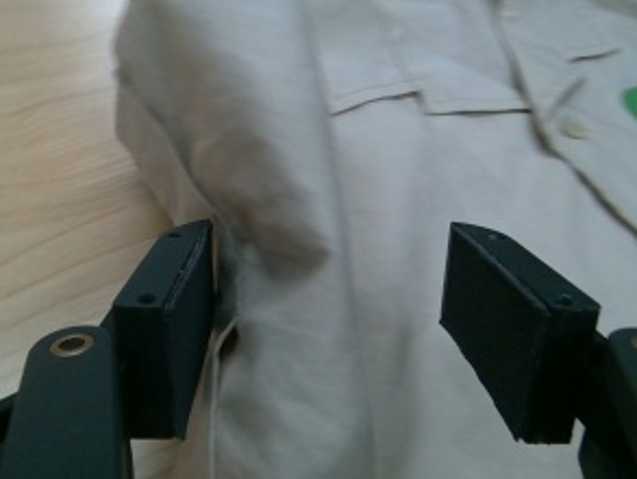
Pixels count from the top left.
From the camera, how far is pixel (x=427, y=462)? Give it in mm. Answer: I'd say 114 mm.
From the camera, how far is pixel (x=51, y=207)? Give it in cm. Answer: Close to 12.8 cm.
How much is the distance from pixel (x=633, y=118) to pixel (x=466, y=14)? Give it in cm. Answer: Estimated: 9.1 cm.
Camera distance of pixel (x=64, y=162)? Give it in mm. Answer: Around 138 mm.
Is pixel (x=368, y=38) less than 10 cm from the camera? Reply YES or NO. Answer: NO
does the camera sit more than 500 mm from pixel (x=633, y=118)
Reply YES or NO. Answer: NO
